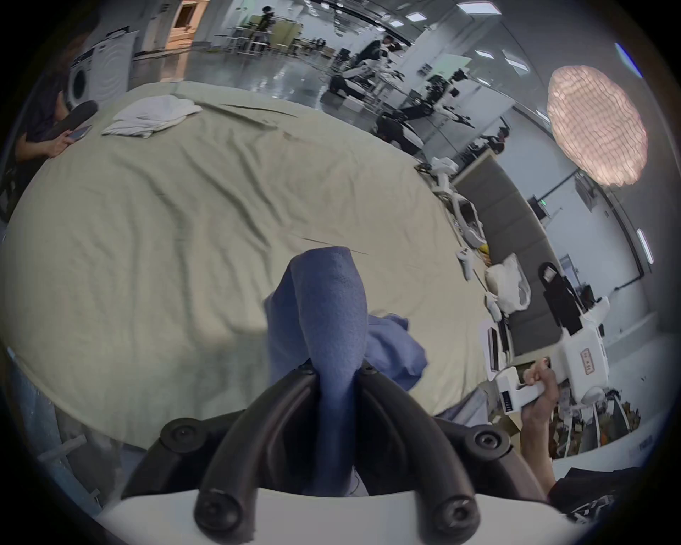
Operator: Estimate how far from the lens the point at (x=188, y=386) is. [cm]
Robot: Roughly 17.6 centimeters from the viewpoint.
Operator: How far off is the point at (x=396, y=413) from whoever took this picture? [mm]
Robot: Depth: 58 millimeters.
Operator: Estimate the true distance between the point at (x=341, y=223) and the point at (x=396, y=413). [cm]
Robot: It comes to 40.7 centimeters.
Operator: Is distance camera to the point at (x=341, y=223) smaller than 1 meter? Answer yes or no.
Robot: yes
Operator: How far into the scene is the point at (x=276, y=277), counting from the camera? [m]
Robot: I'd say 0.306 meters.
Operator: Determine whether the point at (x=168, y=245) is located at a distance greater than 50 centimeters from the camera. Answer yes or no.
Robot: no
